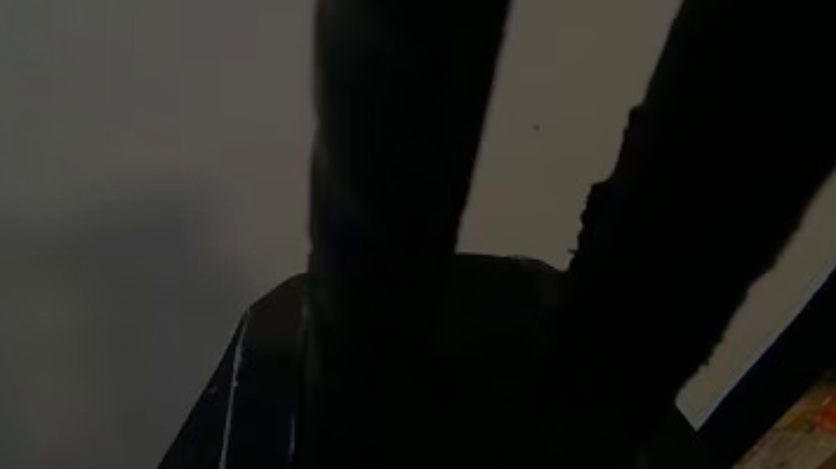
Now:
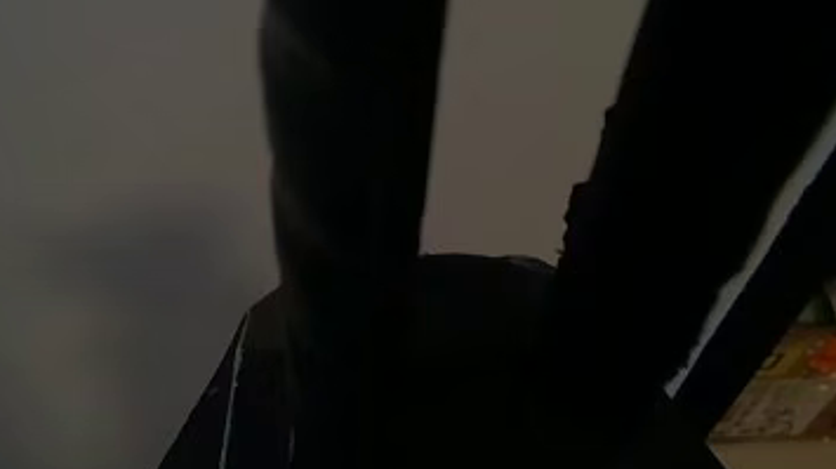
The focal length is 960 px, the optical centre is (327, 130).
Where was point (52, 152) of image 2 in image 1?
[103, 142]
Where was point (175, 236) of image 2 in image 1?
[213, 238]
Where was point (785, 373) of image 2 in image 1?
[787, 426]
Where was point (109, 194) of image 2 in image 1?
[153, 190]
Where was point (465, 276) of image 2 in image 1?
on the gripper
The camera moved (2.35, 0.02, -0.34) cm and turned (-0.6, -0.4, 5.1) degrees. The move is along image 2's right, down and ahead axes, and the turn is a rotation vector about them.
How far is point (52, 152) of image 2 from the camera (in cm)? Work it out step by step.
In image 1: (103, 142)
Lens distortion: small
With the camera's turn undone = (103, 142) rotated by (0.6, 0.4, -5.1) degrees = (112, 151)
Parallax in x = 112 - 52 = 60 px
Pixels from centre = 112 - 327 = -215 px
Depth = (focal length * move right - pixels from centre * move ahead) / parallax = (960 * 2.35 - (-215) * (-0.34)) / 60 = (2256 - 73.1) / 60 = 2182.9 / 60 = 36.4 cm
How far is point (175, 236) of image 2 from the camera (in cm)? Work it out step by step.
In image 1: (213, 238)
Lens distortion: small
With the camera's turn undone = (213, 238) rotated by (0.6, 0.4, -5.1) degrees = (229, 237)
Parallax in x = 229 - 175 = 54 px
Pixels from centre = 229 - 327 = -98 px
Depth = (focal length * move right - pixels from centre * move ahead) / parallax = (960 * 2.35 - (-98) * (-0.34)) / 54 = (2256 - 33.32) / 54 = 2222.68 / 54 = 41.2 cm
